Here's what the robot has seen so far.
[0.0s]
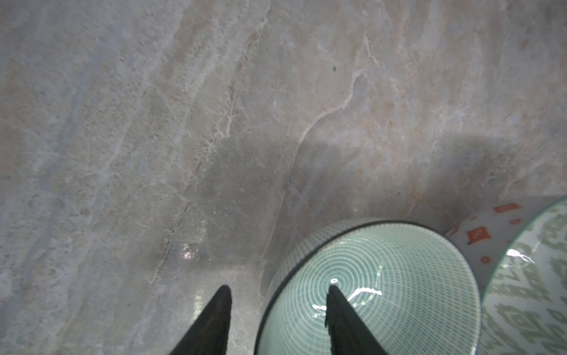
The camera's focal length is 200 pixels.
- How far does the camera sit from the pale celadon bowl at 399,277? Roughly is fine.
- 126 millimeters
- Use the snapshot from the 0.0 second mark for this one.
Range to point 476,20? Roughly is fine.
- 141 millimeters
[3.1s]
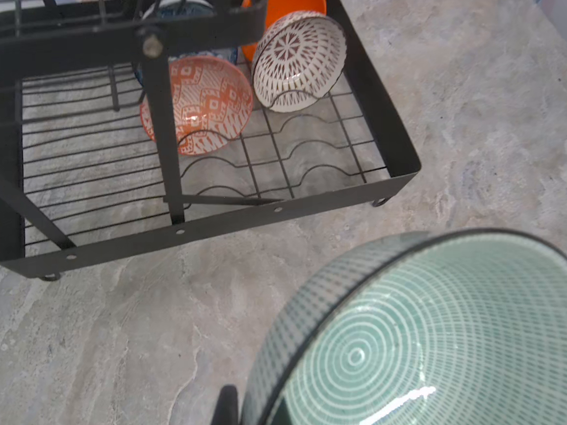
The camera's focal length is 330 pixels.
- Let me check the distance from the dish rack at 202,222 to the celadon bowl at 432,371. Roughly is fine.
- 210 millimeters
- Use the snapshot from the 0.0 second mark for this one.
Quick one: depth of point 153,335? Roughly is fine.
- 133 millimeters
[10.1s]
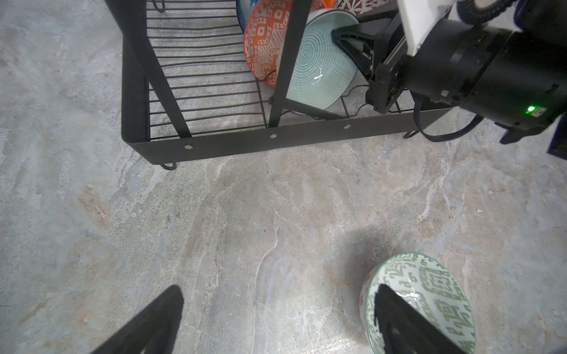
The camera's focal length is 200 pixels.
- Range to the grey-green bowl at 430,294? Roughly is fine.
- 237 millimeters
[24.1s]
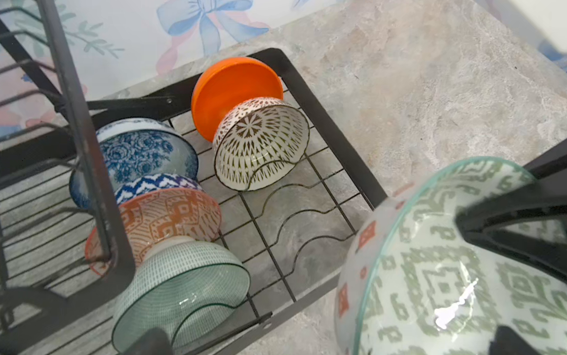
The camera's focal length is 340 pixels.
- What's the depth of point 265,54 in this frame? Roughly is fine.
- 456 millimeters
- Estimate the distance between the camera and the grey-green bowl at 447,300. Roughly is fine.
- 175 millimeters
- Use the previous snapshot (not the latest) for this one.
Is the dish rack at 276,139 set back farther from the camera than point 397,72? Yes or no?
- yes
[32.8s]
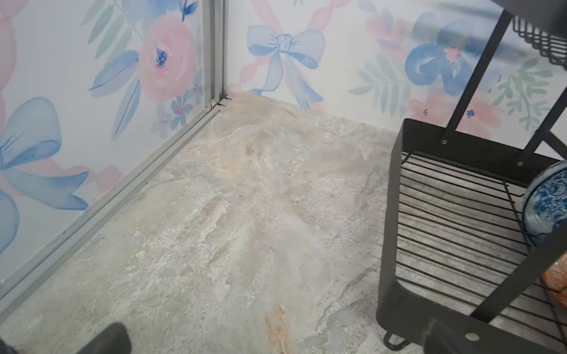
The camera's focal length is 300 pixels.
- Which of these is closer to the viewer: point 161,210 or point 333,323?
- point 333,323
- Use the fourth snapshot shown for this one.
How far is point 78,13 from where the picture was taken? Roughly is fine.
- 438 millimeters
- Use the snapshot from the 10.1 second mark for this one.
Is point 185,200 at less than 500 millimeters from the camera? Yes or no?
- yes
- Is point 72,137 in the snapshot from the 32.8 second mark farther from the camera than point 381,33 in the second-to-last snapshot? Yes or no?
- no
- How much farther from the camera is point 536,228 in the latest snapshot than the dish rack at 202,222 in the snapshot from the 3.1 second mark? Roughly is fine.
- 73 millimeters
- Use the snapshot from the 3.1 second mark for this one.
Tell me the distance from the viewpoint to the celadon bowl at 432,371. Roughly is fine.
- 140 millimeters
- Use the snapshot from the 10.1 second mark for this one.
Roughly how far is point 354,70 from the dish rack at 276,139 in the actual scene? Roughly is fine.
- 140 millimeters
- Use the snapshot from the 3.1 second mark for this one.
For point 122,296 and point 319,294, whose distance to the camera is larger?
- point 122,296
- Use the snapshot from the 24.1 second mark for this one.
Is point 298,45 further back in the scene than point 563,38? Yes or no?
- yes
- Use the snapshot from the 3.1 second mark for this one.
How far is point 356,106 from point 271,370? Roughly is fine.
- 434 millimeters
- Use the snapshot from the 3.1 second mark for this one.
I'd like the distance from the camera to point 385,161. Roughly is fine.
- 403 millimeters
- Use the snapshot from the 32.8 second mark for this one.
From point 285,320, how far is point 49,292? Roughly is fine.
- 199 millimeters
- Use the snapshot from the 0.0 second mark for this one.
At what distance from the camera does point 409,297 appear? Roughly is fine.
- 122 millimeters
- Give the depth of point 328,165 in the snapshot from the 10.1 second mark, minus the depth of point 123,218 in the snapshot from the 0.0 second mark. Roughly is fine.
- 176 millimeters
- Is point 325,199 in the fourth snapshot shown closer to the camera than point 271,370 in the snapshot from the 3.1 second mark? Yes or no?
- no
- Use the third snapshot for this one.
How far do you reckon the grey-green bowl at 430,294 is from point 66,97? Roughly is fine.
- 531 millimeters
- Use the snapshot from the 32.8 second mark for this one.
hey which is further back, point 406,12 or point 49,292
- point 406,12
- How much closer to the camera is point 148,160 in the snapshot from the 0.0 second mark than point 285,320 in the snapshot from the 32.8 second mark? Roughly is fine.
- 146 millimeters
